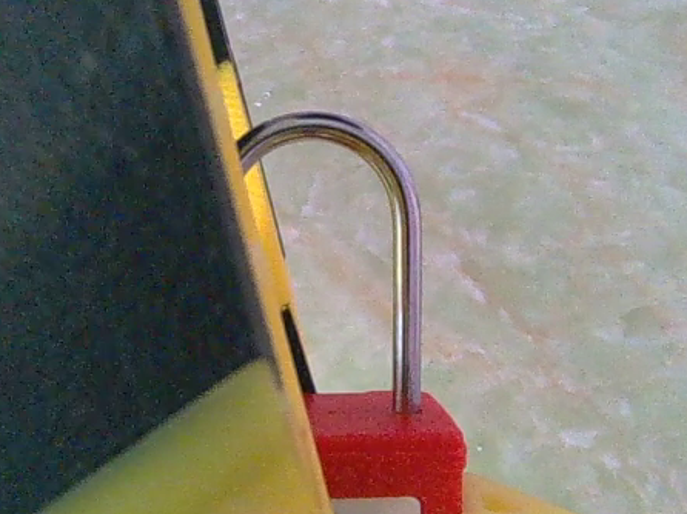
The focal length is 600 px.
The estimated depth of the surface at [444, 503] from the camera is 7.6cm.
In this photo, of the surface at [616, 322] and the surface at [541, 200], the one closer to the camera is the surface at [616, 322].
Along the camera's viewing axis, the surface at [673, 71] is 37.8cm out.
